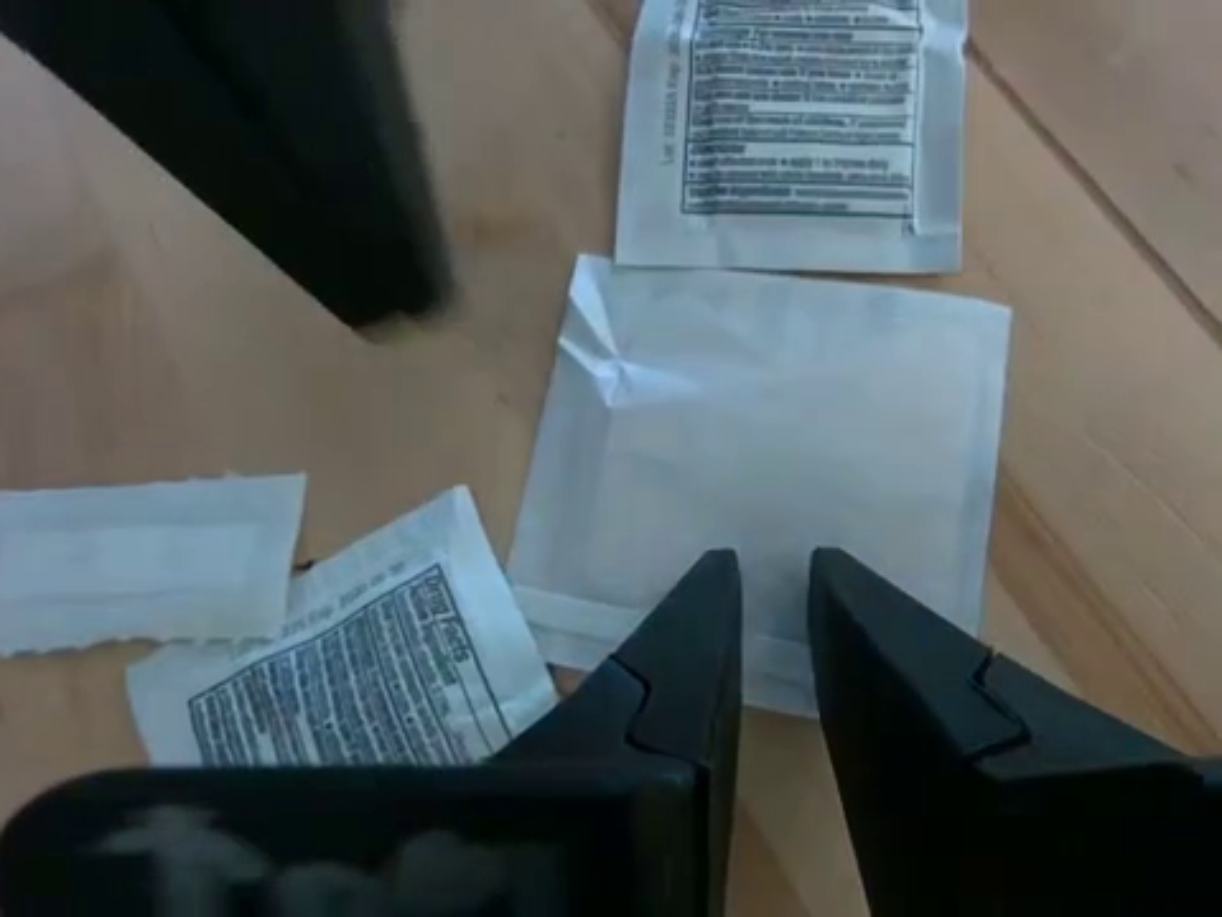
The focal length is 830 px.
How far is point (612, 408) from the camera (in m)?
0.120
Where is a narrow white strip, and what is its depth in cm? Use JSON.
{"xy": [110, 561], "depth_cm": 12.2}
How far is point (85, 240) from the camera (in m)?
0.136
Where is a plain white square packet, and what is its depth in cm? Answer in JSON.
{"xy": [770, 459], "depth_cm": 11.5}
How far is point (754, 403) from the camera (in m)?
0.118
